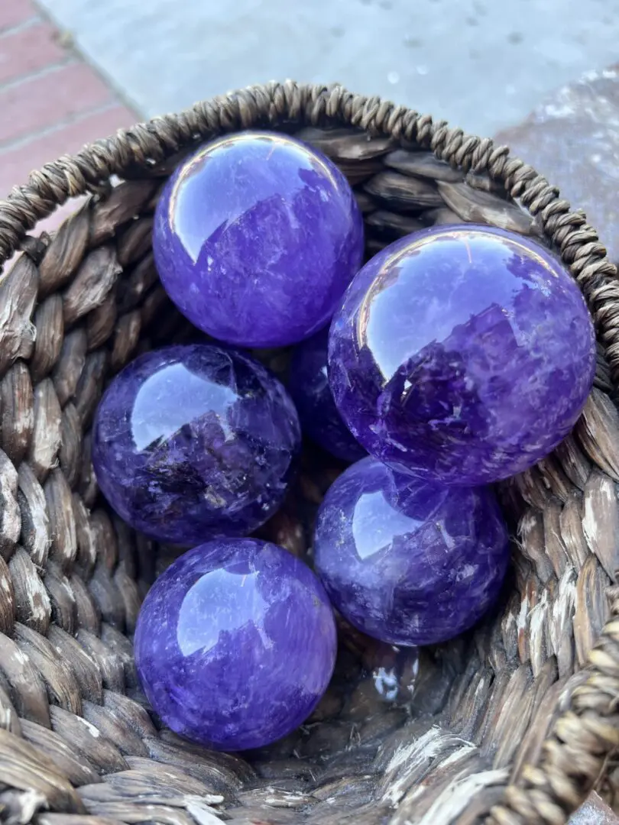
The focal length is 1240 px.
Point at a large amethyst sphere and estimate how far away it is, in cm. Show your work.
Position in the image: (462, 354)
Edges: (333, 396), (588, 315)
Apparent size = √((588 − 333)² + (396 − 315)²) = 268 px
Actual size ≈ 6.5 cm
Depth = focal length × actual size ÷ apparent size = 1240 × 6.5 ÷ 268 = 30.1 cm
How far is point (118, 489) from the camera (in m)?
0.350
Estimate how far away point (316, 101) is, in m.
0.372
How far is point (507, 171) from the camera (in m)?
0.347
